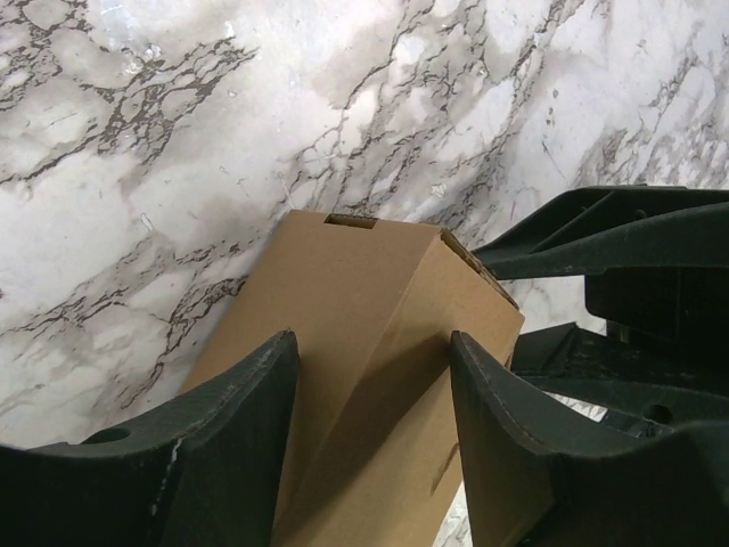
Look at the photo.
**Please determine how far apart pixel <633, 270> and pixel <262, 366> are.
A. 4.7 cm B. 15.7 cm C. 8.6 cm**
B

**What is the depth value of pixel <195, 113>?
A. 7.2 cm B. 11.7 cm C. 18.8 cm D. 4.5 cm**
C

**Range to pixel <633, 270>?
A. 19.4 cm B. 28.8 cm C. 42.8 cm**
A

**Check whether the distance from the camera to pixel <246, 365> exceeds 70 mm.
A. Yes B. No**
A

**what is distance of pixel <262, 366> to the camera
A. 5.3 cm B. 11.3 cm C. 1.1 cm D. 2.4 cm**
B

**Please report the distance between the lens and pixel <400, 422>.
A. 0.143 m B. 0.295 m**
A

